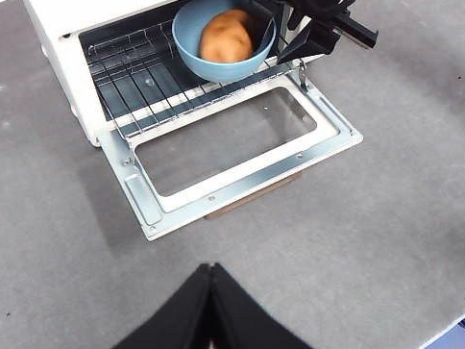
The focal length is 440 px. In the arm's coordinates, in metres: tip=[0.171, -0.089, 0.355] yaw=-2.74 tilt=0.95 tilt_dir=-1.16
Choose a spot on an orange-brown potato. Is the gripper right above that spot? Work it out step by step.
Orange-brown potato: pixel (227, 37)
Where the gripper would land: below the image
Gap right in the image ~ 0.017 m
Gap up in the image ~ 0.385 m
Image right, in the arm's axes = (cos(yaw), sin(yaw)) = (cos(-2.74), sin(-2.74)) = (-0.920, -0.391)
Image up, in the arm's axes = (-sin(yaw), cos(yaw)) = (0.391, -0.920)
Move = gap right * image right + gap up * image up = 0.017 * (-0.920, -0.391) + 0.385 * (0.391, -0.920) = (0.135, -0.361) m
Goal = tip + move = (0.171, -0.089) + (0.135, -0.361) = (0.306, -0.450) m
Distance to move = sqrt(0.135**2 + (-0.361)**2) = 0.385 m
Lined up (within 0.02 m)? 0.385 >= 0.02, so no
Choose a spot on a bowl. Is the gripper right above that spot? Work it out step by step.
Bowl: pixel (212, 66)
Where the gripper would land: below the image
Gap right in the image ~ -0.001 m
Gap up in the image ~ 0.349 m
Image right, in the arm's axes = (cos(yaw), sin(yaw)) = (cos(-2.74), sin(-2.74)) = (-0.920, -0.391)
Image up, in the arm's axes = (-sin(yaw), cos(yaw)) = (0.391, -0.920)
Move = gap right * image right + gap up * image up = -0.001 * (-0.920, -0.391) + 0.349 * (0.391, -0.920) = (0.137, -0.321) m
Goal = tip + move = (0.171, -0.089) + (0.137, -0.321) = (0.308, -0.410) m
Distance to move = sqrt(0.137**2 + (-0.321)**2) = 0.349 m
Lined up (within 0.02 m)? 0.349 >= 0.02, so no
